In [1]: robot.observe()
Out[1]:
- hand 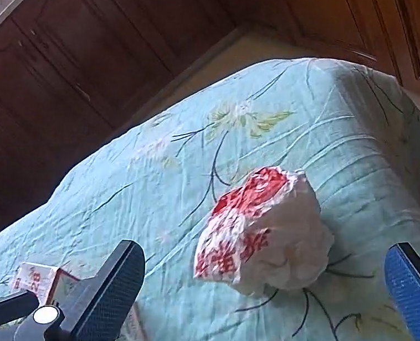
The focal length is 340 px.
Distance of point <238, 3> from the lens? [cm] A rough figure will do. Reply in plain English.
It's roughly 117 centimetres from the lens.

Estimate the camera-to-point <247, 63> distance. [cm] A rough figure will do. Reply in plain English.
Roughly 123 centimetres from the viewpoint.

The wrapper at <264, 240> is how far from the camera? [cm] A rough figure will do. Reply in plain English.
12 centimetres from the camera.

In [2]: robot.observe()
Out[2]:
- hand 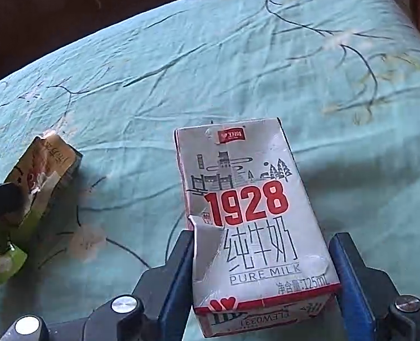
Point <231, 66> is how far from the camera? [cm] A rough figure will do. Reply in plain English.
Maybe 23 centimetres.

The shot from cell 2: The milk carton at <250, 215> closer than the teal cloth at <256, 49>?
Yes

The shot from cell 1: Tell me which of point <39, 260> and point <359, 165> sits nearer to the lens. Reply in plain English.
It's point <359, 165>.

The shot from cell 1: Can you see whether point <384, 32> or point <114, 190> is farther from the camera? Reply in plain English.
My answer is point <384, 32>.

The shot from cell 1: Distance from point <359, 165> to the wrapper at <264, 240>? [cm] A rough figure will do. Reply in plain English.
About 8 centimetres apart.

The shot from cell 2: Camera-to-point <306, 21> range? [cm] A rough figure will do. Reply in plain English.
Estimated at 23 centimetres.

